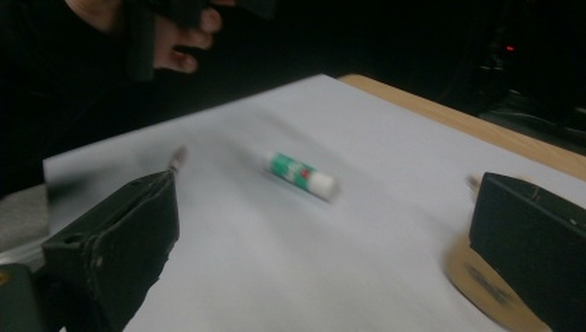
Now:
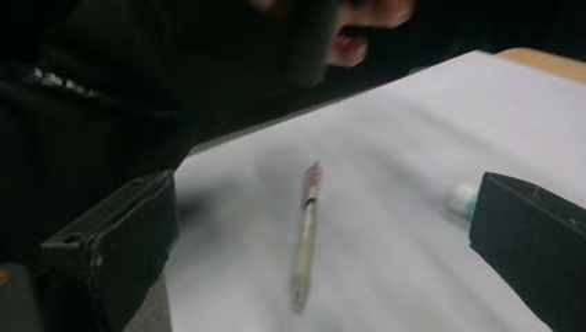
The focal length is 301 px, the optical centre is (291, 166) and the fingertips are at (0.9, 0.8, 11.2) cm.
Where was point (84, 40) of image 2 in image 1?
out of view
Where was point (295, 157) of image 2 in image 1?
[171, 146]
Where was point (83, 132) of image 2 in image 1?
out of view
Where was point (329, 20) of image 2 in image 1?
[146, 34]
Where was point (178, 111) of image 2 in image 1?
[52, 94]
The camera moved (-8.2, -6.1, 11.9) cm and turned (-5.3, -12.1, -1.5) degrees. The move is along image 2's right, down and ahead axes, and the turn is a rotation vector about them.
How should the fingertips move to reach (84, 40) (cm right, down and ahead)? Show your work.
Same point in image 1: out of view, so can't triangulate
Estimated depth: about 15.4 cm
Right of the camera = (x - centre x) * depth / focal length = (84 - 291) * 15.4 / 301 = -10.6 cm
Down from the camera = (y - centre y) * depth / focal length = (40 - 166) * 15.4 / 301 = -6.4 cm
From the fingertips = (right, down, depth) - fingertips = (-10.6, -6.4, 15.4) - (0.9, 0.8, 11.2) = (-11.5, -7.2, 4.2) cm
Between the fingers? no
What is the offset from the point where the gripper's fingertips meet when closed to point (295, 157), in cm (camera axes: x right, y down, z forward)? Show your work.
Same point in image 1: (171, 146)
Lens distortion: small
With the camera's turn undone = (171, 146) rotated by (5.3, 12.1, 1.5) degrees = (240, 117)
Parallax in x = 240 - 295 = -55 px
Pixels from centre = 240 - 291 = -51 px
Depth = (focal length * move right - pixels from centre * move ahead) / parallax = (301 * (-8.2) - (-51) * 11.9) / (-55) = (-2468.2 - (-606.9)) / (-55) = -1861.3 / (-55) = 33.8 cm
Right of the camera = (x - centre x) * depth / focal length = (295 - 291) * 33.8 / 301 = 0.4 cm
Down from the camera = (y - centre y) * depth / focal length = (157 - 166) * 33.8 / 301 = -1.0 cm
From the fingertips = (right, down, depth) - fingertips = (0.4, -1.0, 33.8) - (0.9, 0.8, 11.2) = (-0.5, -1.8, 22.6) cm
Between the fingers? no
